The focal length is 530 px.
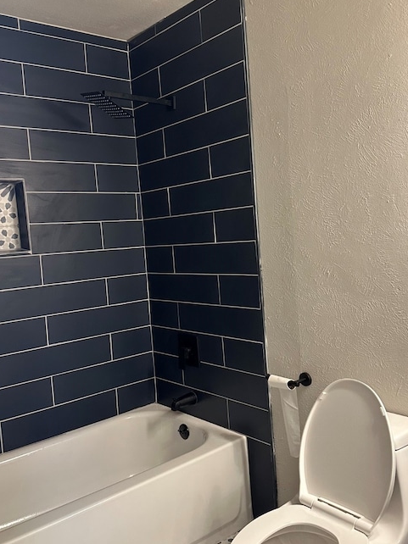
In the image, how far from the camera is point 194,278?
257cm

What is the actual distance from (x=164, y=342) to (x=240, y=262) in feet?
2.45

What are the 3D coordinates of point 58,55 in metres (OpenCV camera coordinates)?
(-0.70, -1.05, 2.54)

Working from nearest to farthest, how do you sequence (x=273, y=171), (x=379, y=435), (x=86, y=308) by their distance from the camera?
(x=379, y=435), (x=273, y=171), (x=86, y=308)

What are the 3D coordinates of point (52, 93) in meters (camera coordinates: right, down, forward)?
(-0.73, -0.85, 2.52)

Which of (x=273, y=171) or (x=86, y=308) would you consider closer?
(x=273, y=171)

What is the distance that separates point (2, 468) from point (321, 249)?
1.67 meters

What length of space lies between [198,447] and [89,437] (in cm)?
59

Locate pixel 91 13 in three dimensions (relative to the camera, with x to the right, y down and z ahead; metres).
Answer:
(-0.52, -1.20, 2.44)

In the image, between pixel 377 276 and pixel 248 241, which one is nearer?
pixel 377 276

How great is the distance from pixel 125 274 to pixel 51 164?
2.18 feet

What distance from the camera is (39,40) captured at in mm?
2483

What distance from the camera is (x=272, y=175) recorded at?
216cm

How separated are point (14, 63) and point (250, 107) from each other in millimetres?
1112

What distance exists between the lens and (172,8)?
2451mm

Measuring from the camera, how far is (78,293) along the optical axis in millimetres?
2623

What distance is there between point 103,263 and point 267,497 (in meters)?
1.37

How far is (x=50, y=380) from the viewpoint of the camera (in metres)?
2.54

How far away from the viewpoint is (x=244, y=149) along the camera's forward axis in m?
2.24

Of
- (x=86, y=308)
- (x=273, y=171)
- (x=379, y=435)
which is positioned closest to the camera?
(x=379, y=435)

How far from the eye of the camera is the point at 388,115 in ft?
5.76

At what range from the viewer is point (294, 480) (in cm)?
224
